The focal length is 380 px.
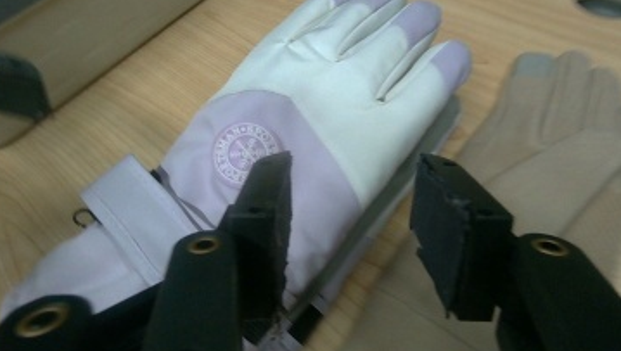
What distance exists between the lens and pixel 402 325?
0.170m

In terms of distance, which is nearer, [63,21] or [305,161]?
[305,161]

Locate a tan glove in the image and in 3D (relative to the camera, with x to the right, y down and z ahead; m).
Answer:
(556, 134), at (0.131, -0.022, 0.196)

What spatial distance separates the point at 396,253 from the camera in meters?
0.194

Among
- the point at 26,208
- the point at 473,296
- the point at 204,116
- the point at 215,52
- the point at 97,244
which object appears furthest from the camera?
the point at 215,52

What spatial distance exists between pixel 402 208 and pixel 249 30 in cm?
20.5

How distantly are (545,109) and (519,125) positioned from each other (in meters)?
0.017

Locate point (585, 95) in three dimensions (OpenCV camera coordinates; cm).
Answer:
(15.6, -4.5, 20.9)

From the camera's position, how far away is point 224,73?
29.3cm

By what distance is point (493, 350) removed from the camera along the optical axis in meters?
0.156

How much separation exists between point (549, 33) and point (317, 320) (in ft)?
0.809

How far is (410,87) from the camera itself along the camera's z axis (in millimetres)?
165

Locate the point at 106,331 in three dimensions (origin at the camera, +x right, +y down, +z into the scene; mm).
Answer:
(-33, 25, 62)

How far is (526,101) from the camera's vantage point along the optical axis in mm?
214

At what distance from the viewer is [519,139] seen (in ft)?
0.661

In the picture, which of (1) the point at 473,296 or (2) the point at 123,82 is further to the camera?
(2) the point at 123,82

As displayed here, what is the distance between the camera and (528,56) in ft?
0.766

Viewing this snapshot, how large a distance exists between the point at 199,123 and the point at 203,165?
24 millimetres
